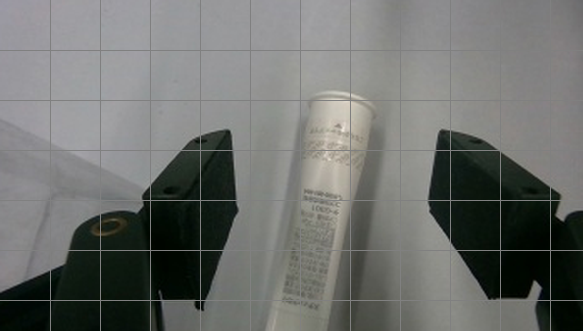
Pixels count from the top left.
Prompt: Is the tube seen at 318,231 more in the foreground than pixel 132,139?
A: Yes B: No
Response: A

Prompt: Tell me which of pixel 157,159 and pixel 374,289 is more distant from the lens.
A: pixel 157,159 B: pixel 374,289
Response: A

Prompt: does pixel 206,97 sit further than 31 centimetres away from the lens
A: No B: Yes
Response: A

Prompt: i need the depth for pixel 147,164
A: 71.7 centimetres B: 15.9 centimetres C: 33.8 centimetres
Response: B

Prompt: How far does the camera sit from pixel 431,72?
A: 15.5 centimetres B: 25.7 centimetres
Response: A

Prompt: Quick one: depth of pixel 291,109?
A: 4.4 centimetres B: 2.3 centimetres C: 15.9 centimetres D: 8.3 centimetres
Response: C

